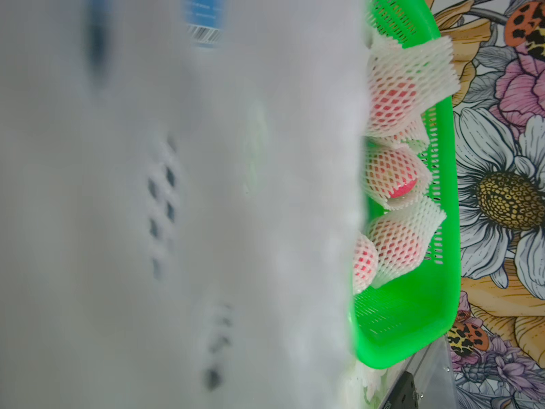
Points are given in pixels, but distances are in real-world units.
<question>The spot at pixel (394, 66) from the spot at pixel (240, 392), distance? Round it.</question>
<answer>About 30 cm</answer>
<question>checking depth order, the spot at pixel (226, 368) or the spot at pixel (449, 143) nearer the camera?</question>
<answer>The spot at pixel (226, 368)</answer>
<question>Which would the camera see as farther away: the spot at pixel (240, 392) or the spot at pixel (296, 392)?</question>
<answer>The spot at pixel (296, 392)</answer>
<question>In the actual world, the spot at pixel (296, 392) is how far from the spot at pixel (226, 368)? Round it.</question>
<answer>About 10 cm</answer>
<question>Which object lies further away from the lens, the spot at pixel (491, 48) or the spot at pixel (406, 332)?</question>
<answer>The spot at pixel (491, 48)</answer>
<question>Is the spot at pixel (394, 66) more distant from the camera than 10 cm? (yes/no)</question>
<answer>Yes</answer>
